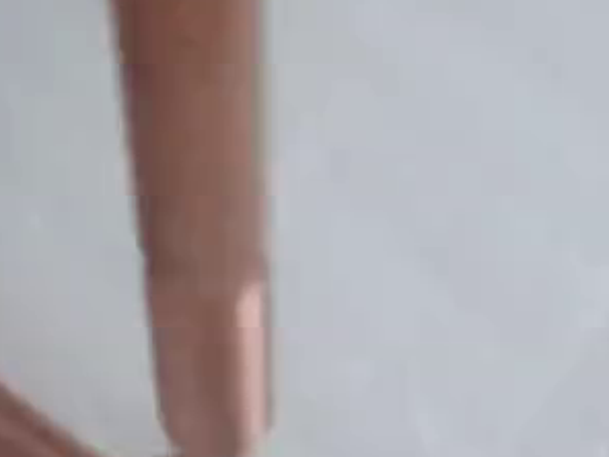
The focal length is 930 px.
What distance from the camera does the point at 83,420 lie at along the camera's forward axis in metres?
0.258

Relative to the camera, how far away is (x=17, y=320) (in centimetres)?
24.4

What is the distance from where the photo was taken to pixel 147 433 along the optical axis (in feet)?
0.860

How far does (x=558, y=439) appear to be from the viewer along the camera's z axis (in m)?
0.271

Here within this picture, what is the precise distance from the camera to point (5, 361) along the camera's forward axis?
24.9 centimetres

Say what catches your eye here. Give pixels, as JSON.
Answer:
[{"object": "slim copper-coloured metal bolt", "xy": [192, 173]}]

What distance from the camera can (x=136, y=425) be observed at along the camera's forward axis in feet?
0.856
